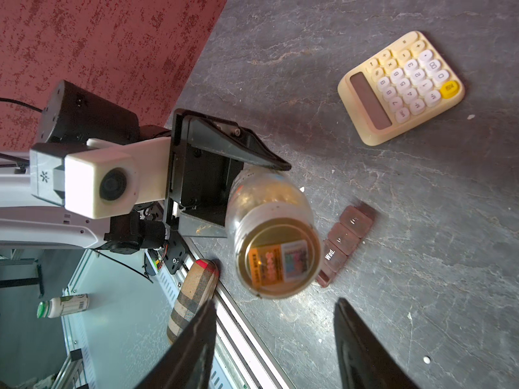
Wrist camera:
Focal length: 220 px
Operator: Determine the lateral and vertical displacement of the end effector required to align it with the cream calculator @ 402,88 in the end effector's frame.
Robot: 18.5 cm right; 6.8 cm up
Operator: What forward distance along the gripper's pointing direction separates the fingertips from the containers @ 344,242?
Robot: 17.9 cm
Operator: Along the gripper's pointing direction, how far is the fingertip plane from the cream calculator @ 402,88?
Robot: 26.8 cm
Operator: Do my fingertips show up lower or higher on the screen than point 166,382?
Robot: higher
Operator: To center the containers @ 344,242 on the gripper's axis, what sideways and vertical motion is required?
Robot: 10.4 cm right; 11.3 cm down
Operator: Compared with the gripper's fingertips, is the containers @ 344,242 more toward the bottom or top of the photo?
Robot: top
